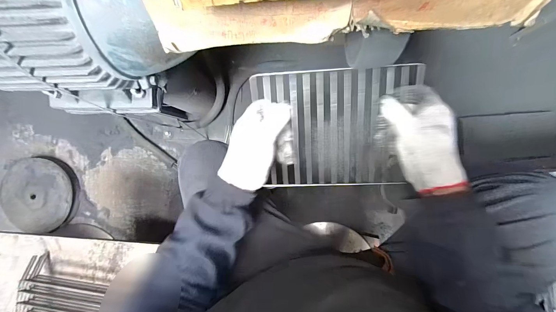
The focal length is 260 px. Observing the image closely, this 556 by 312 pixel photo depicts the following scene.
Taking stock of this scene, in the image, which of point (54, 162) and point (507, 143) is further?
point (54, 162)

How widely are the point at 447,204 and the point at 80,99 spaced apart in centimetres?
64.1

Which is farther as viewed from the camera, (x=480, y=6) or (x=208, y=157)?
(x=208, y=157)

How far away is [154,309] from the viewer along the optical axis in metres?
0.302

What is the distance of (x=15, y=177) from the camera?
103.3cm

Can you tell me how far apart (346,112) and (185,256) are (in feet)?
1.011

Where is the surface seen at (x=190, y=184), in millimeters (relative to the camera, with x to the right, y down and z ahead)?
(-167, 54, 489)

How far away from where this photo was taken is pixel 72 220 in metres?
1.032

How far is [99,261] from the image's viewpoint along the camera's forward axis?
1.576 ft

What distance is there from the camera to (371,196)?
94.6 centimetres

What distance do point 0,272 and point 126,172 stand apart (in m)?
0.540

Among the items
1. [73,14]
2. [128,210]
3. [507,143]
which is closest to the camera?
[73,14]

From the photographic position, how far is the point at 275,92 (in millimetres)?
399

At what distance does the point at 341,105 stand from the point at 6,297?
0.726 meters

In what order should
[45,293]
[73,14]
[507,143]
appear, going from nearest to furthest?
[73,14] < [45,293] < [507,143]

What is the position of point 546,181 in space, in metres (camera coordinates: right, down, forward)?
(0.398, 0.037, 0.381)

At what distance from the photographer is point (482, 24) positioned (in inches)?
10.00

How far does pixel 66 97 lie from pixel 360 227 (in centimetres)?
93.1

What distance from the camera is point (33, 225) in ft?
3.274

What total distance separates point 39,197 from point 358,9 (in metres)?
1.294

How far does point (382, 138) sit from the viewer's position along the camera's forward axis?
40.3 cm

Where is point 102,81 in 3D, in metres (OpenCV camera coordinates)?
(-0.239, -0.103, 0.351)

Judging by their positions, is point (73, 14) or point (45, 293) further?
point (45, 293)
